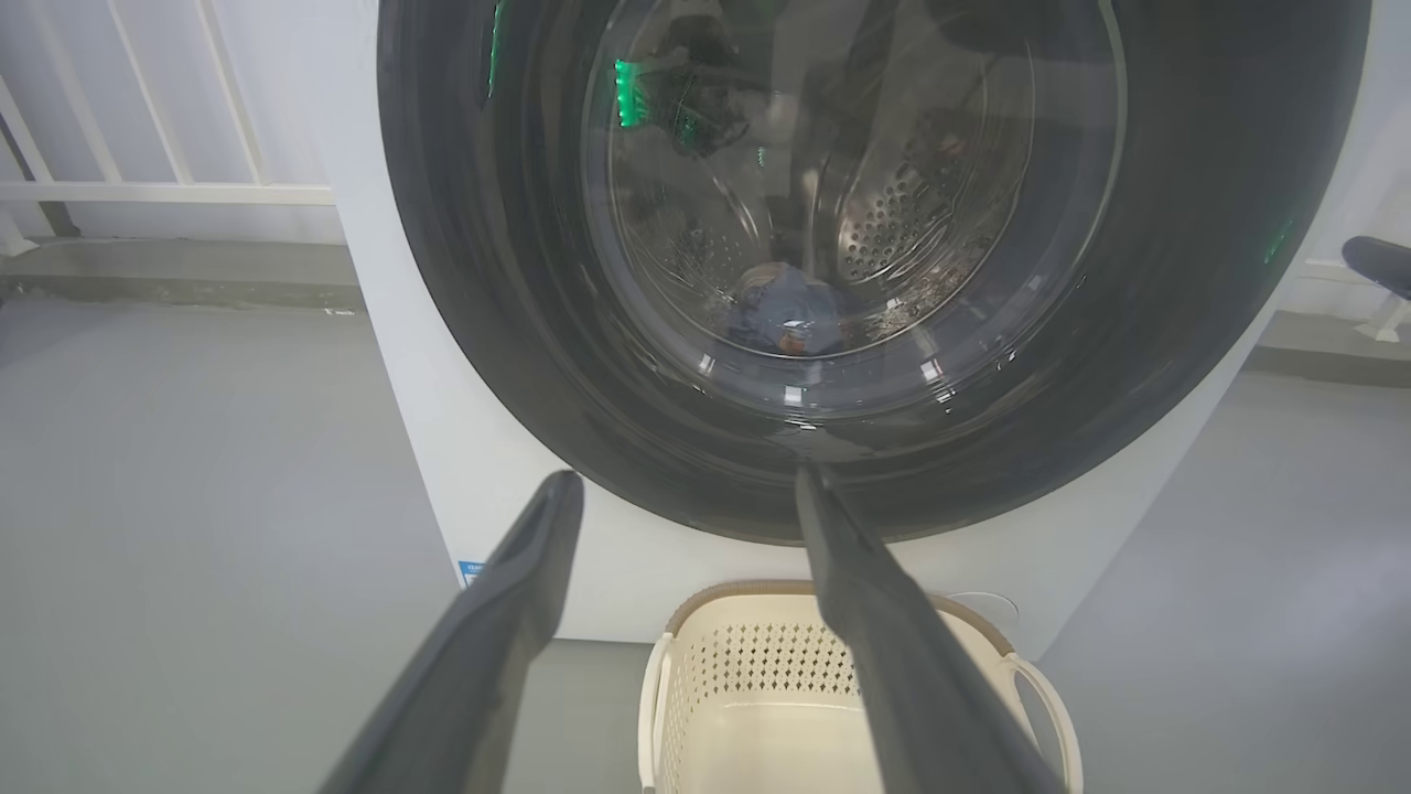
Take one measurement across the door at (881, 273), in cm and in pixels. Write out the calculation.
Actual span ≈ 45.6 cm
Edge pixels: (421, 273), (1281, 273)
Apparent span = 1281 - 421 = 860 px
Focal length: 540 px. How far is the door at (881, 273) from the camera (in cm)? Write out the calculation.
Depth = focal length · actual span / apparent span = 540 · 45.6 / 860 = 28.6 cm
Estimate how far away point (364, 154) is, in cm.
27.8
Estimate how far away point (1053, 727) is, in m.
0.355
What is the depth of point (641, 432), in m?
0.353
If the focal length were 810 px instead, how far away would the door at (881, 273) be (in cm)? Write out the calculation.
Depth = focal length · actual span / apparent span = 810 · 45.6 / 860 = 42.9 cm
